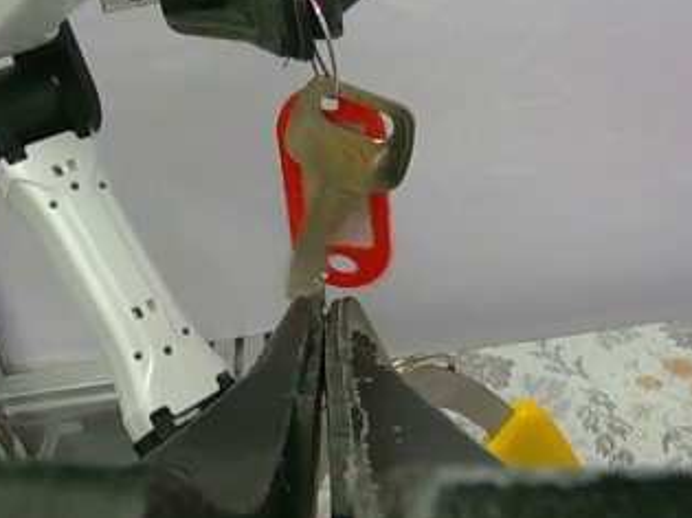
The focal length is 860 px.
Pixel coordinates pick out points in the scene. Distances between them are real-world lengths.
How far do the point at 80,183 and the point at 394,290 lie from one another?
1.330ft

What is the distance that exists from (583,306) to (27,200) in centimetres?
58.2

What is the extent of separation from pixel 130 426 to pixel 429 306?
0.420 meters

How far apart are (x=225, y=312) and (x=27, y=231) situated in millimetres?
206

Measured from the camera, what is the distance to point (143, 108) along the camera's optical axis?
0.761m

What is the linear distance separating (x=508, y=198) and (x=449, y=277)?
0.329 feet

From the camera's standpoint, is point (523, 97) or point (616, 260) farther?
point (616, 260)

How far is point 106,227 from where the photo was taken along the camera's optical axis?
53.4 centimetres

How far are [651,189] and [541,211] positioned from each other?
110 mm

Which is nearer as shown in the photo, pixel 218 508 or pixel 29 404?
pixel 218 508

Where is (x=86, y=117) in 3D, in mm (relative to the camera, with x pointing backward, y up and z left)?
(-547, 92, 167)

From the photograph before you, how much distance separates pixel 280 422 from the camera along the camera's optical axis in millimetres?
91

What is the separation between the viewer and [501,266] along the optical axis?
868 mm

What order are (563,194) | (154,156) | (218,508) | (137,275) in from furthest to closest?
(563,194) > (154,156) > (137,275) > (218,508)

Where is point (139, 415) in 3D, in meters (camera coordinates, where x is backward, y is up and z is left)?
(-0.516, -0.093, 0.123)

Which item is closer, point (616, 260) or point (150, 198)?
point (150, 198)

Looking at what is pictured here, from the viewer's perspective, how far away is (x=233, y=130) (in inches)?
30.65

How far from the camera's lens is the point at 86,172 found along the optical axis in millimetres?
540

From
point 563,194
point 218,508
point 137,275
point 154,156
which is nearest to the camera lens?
point 218,508

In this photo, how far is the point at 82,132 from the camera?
0.547 meters

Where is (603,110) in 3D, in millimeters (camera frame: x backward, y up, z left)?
(-800, 139, -240)

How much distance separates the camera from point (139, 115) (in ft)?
2.505

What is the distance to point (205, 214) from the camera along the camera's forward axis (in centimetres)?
81.5
